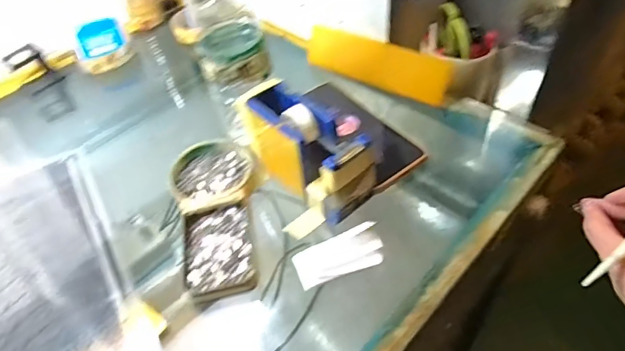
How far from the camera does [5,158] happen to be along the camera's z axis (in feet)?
1.582

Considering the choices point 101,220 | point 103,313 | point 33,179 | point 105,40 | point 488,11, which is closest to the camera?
point 103,313

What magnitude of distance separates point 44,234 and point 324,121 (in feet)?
0.930

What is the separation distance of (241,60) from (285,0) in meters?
0.250

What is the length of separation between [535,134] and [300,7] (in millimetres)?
341

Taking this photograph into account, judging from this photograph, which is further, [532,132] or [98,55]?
[98,55]

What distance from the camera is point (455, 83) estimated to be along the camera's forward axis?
0.479m

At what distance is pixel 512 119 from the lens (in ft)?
1.533

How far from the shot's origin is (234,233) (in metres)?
0.378

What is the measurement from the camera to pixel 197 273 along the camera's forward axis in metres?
0.355

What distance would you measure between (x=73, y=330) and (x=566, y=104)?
58.3 centimetres

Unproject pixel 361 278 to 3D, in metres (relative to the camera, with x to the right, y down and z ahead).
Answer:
(0.060, 0.127, 0.527)

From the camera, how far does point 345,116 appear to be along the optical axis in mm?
467

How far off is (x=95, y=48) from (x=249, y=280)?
451 millimetres

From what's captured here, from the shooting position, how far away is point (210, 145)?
450 millimetres

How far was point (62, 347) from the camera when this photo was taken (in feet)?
1.048

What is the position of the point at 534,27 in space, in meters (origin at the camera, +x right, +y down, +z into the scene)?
(0.200, -0.134, 0.385)

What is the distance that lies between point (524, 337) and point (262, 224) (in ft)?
2.738

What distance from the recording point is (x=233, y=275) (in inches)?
13.65

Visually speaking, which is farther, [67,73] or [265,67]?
[67,73]

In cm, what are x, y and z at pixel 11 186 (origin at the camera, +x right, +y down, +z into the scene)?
(-31.7, 1.1, 45.0)

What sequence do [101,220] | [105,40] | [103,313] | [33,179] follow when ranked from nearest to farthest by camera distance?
[103,313] → [101,220] → [33,179] → [105,40]

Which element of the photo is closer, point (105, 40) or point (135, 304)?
point (135, 304)
